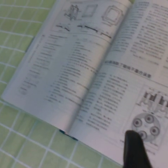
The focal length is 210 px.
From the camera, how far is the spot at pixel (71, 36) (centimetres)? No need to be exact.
41 centimeters
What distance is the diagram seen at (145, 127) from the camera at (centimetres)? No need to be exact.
29 centimeters
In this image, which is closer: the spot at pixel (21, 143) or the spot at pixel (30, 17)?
the spot at pixel (21, 143)
